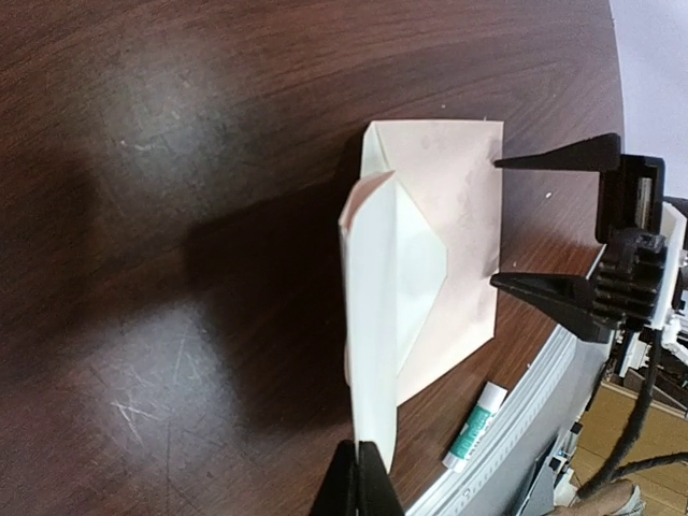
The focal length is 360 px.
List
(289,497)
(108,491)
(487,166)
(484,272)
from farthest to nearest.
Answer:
1. (484,272)
2. (487,166)
3. (289,497)
4. (108,491)

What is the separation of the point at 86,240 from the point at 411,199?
0.14 m

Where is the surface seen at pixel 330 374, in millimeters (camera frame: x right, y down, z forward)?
(-11, 51, 170)

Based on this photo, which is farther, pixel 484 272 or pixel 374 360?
pixel 484 272

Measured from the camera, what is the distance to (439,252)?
198 mm

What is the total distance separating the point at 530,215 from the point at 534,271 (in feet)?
0.19

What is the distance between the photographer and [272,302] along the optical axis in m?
0.14

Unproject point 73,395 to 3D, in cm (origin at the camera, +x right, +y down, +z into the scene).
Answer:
(-9.9, 4.5, 9.7)

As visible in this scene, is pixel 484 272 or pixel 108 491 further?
pixel 484 272

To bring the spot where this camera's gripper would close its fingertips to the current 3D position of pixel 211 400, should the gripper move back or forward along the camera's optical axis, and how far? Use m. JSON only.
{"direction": "forward", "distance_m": 0.040}

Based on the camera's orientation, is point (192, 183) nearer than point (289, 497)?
Yes

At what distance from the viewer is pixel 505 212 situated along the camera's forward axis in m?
0.24

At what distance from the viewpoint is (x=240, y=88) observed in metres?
0.11

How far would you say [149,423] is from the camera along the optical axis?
118 mm

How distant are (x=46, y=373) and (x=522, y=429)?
1.598ft

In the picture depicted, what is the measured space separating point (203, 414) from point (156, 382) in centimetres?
2.6

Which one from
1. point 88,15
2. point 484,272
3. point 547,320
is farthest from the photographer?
point 547,320

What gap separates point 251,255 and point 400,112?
0.09 metres

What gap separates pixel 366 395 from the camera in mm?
105

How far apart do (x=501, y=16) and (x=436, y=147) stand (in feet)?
0.40

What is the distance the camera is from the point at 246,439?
0.15 meters

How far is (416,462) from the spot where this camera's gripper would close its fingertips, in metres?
0.19

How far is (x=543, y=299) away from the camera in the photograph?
0.20m

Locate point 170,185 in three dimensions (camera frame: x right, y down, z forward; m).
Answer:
(-0.059, -0.027, 0.105)

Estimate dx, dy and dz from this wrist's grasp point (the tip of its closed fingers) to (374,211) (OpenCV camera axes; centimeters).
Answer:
(0.5, -7.0, 1.2)

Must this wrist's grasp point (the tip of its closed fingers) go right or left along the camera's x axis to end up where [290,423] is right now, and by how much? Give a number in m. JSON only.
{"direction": "left", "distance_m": 0.031}

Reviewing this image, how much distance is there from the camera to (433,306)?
8.20 inches
